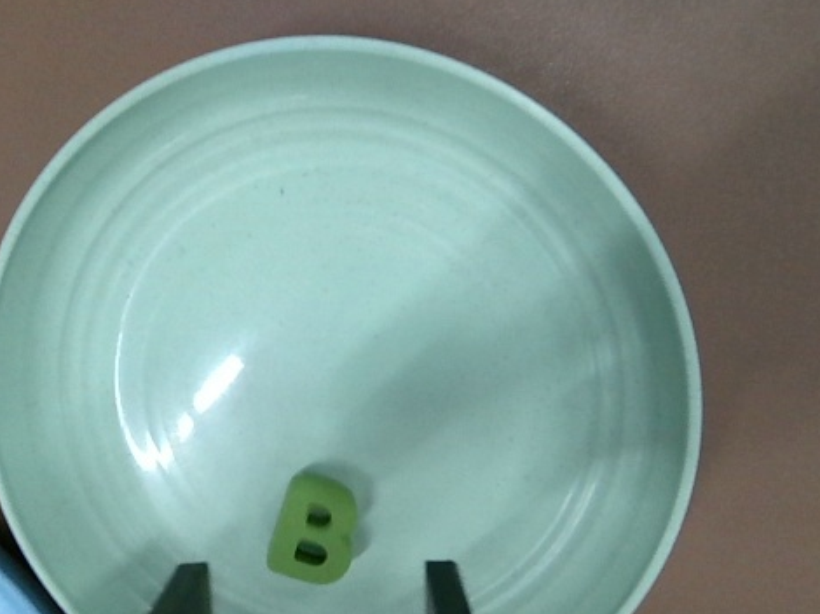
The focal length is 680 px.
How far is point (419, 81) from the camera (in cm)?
17.0
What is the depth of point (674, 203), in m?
0.188
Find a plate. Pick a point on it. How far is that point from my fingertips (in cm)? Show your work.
Where the fingertips would meet: pixel (316, 590), depth ~ 16.4 cm
Plate: pixel (332, 259), depth ~ 19.6 cm
Forward = object depth - fingertip depth = 19.6 - 16.4 = 3.2 cm
Right of the fingertips ~ 0.2 cm
Down from the fingertips ~ -8.5 cm
Total distance = sqrt(forward**2 + right**2 + down**2) = sqrt(3.2**2 + 0.2**2 + (-8.5)**2) = 9.1 cm
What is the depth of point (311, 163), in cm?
18.9
